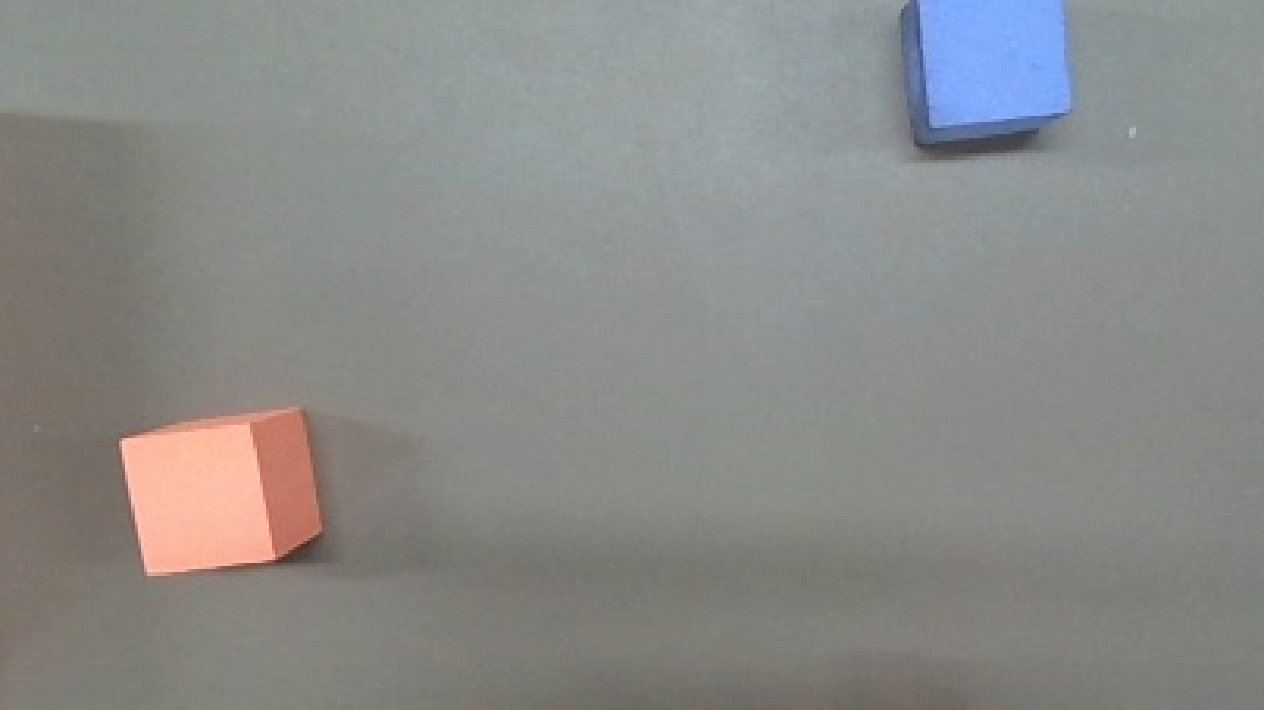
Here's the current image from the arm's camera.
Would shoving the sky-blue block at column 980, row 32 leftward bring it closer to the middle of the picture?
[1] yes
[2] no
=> [1]
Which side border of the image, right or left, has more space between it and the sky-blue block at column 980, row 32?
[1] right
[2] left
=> [2]
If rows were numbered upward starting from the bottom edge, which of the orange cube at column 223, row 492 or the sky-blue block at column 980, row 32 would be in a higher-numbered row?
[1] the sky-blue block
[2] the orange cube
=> [1]
